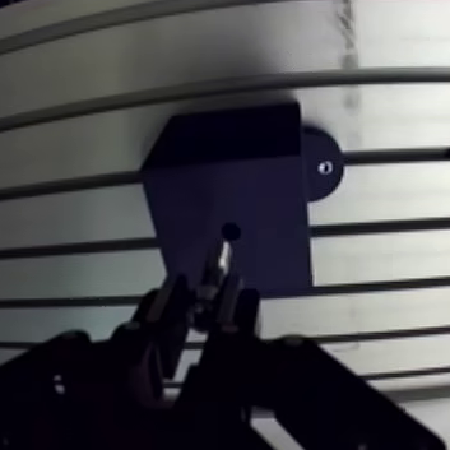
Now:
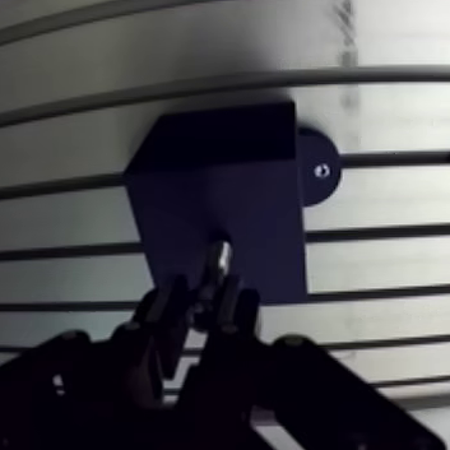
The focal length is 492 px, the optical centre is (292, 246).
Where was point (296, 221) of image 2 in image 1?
[301, 216]
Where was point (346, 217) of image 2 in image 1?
[348, 212]
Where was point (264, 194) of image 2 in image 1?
[271, 189]
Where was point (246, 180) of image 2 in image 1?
[255, 176]
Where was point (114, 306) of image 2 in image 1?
[124, 300]
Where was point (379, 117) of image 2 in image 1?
[379, 116]
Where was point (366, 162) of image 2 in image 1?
[367, 159]
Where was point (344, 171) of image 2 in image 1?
[347, 168]
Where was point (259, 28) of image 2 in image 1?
[264, 33]
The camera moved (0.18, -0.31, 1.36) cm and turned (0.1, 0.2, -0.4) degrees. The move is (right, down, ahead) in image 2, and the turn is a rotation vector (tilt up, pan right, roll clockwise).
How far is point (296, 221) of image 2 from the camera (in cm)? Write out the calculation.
Match in image 1: (301, 216)
Lens distortion: small
Without the rotation = (301, 216) rotated by (-0.1, -0.2, 0.4) degrees = (299, 217)
Shift in y = 217 − 221 = -4 px, too small to triangulate
Depth by eye ≈ 20.9 cm
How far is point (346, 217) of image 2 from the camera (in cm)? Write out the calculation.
Match in image 1: (348, 212)
Lens distortion: small
Without the rotation = (348, 212) rotated by (-0.1, -0.2, 0.4) degrees = (346, 213)
Shift in y = 213 − 217 = -4 px, too small to triangulate
Depth by eye ≈ 29.1 cm
